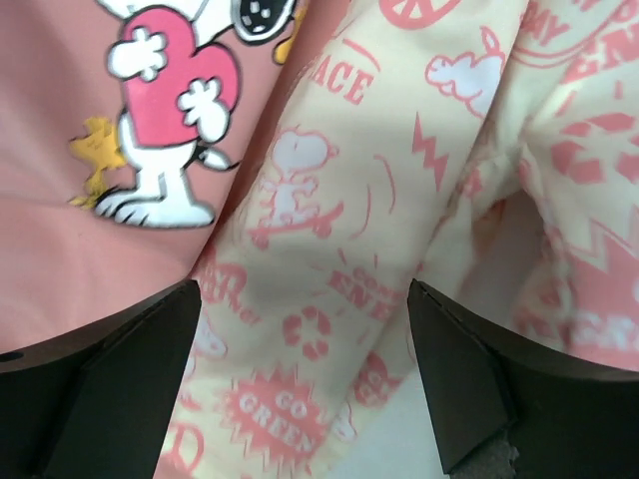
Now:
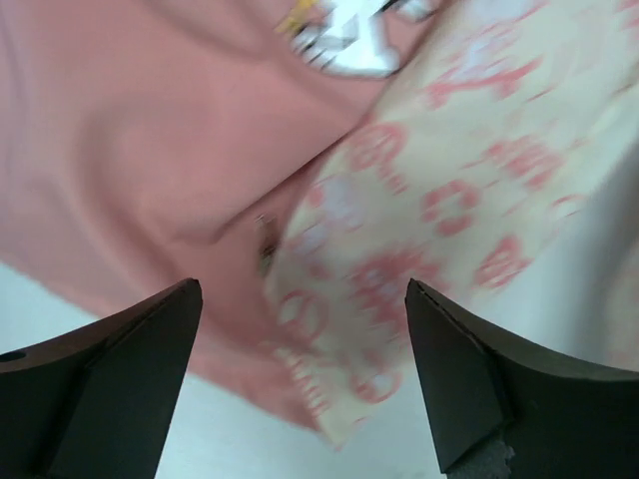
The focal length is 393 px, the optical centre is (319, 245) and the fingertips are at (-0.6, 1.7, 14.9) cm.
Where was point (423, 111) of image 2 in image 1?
[253, 252]
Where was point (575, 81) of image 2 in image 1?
[382, 223]
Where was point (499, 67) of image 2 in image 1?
[309, 212]
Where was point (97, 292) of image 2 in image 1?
out of view
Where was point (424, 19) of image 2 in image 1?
[231, 171]
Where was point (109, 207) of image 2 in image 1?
out of view
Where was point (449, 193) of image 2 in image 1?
[303, 320]
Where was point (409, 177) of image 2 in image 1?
[260, 308]
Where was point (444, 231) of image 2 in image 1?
[309, 354]
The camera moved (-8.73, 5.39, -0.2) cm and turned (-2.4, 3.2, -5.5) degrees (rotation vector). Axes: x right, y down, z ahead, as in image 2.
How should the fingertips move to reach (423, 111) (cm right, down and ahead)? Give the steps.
In image 1: (253, 252)
Lens distortion: small
With the camera's turn undone = (253, 252) rotated by (2.4, -3.2, 5.5) degrees = (231, 228)
Shift in x = 231 − 423 = -192 px
Pixels from centre = 231 − 319 = -88 px
Depth = (focal length × move right − pixels from centre × move ahead) / shift = (393 × (-8.73) − (-88) × (-0.2)) / (-192) = (-3430.89 − 17.6) / (-192) = -3448.49 / (-192) = 18.0 cm
Right of the camera = (x − centre x) × depth / focal length = (423 − 319) × 18.0 / 393 = 4.8 cm
Down from the camera = (y − centre y) × depth / focal length = (111 − 245) × 18.0 / 393 = -6.1 cm
From the fingertips = (right, down, depth) − fingertips = (4.8, -6.1, 18.0) − (-0.6, 1.7, 14.9) = (5.4, -7.8, 3.1) cm
Is that point where the fingertips would close? no
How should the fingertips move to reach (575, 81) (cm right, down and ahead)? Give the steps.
In image 1: (382, 223)
Lens distortion: small
With the camera's turn undone = (382, 223) rotated by (2.4, -3.2, 5.5) degrees = (362, 212)
Shift in x = 362 − 575 = -213 px
Pixels from centre = 362 − 319 = 43 px
Depth = (focal length × move right − pixels from centre × move ahead) / shift = (393 × (-8.73) − 43 × (-0.2)) / (-213) = (-3430.89 − (-8.6)) / (-213) = -3422.29 / (-213) = 16.1 cm
Right of the camera ≈ 10.7 cm
Down from the camera ≈ -6.8 cm
From the fingertips = (right, down, depth) − fingertips = (10.7, -6.8, 16.1) − (-0.6, 1.7, 14.9) = (11.3, -8.5, 1.2) cm
Is that point where the fingertips would close? no
